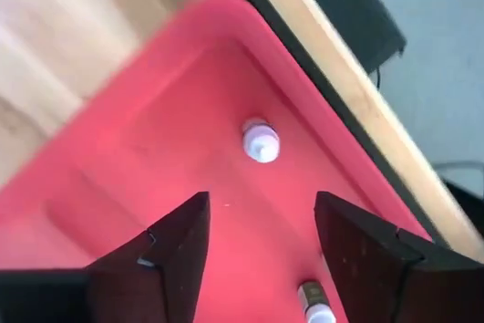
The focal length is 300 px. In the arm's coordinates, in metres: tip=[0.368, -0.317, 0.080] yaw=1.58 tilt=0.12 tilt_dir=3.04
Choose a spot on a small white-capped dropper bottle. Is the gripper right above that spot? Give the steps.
Small white-capped dropper bottle: pixel (260, 141)
Where the gripper would land: (256, 155)
Error right in the image ≈ -0.001 m
Error up in the image ≈ 0.017 m
Image right, in the arm's axes = (cos(yaw), sin(yaw)) = (cos(1.58), sin(1.58)) = (-0.009, 1.000)
Image up, in the arm's axes = (-sin(yaw), cos(yaw)) = (-1.000, -0.009)
Move = error right · image right + error up · image up = -0.001 · (-0.009, 1.000) + 0.017 · (-1.000, -0.009) = (-0.017, -0.001) m
Target = tip + move = (0.368, -0.317) + (-0.017, -0.001) = (0.351, -0.318) m
Length of the move = √((-0.017)² + (-0.001)²) = 0.017 m
Lined up (within 0.02 m)? 0.017 < 0.02, so yes
